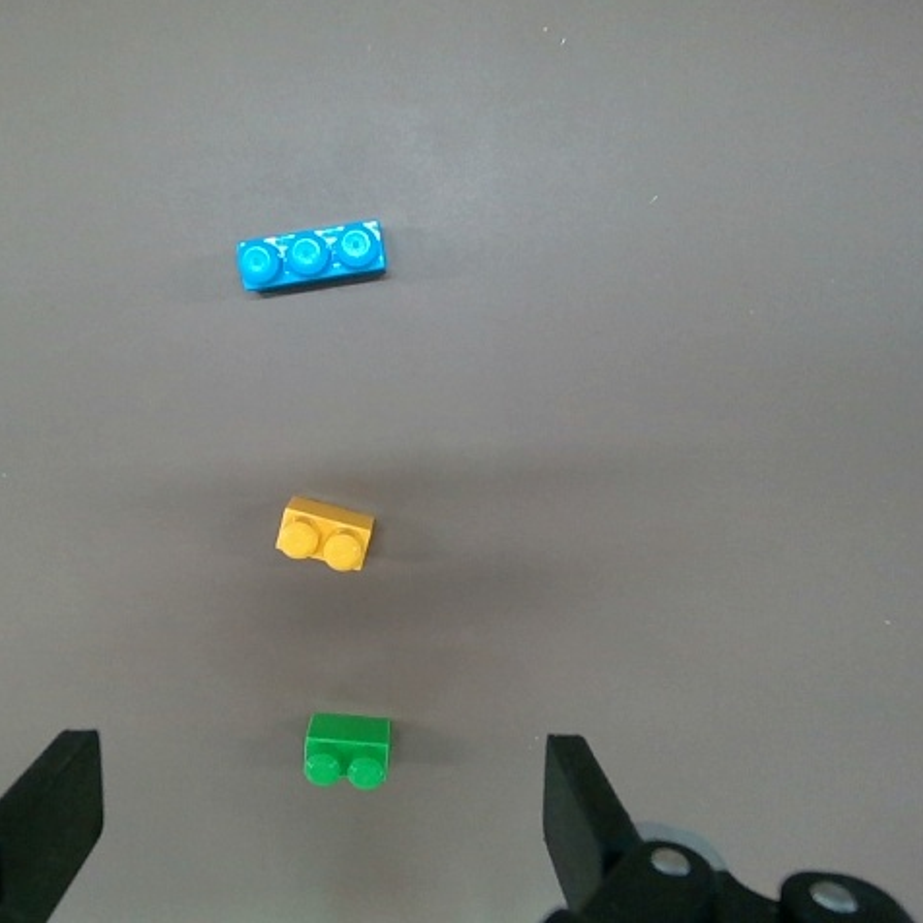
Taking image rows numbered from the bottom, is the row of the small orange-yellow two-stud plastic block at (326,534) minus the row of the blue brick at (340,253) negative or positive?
negative
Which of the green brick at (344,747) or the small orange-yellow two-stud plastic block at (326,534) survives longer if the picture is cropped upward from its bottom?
the small orange-yellow two-stud plastic block
